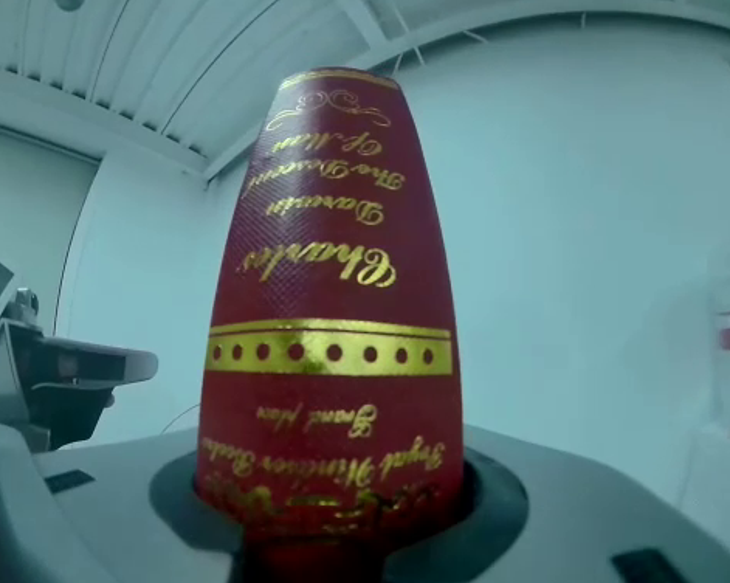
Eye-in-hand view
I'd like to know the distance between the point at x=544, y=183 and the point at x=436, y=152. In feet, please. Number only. 1.5
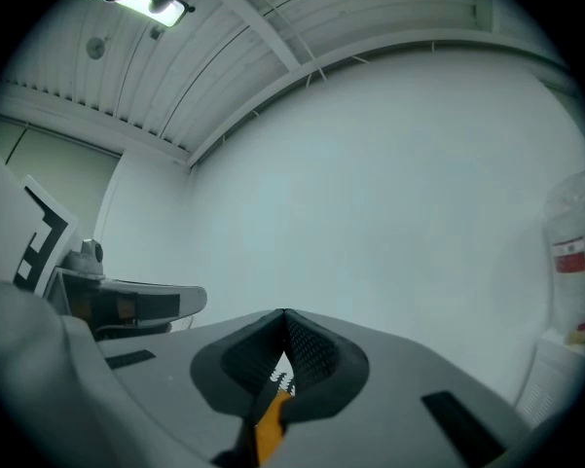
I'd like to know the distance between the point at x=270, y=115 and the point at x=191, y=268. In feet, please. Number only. 5.4
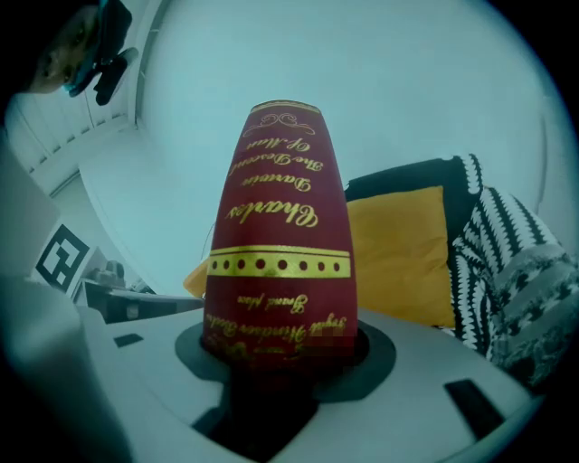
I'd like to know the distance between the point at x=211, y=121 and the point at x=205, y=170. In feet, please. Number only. 1.3
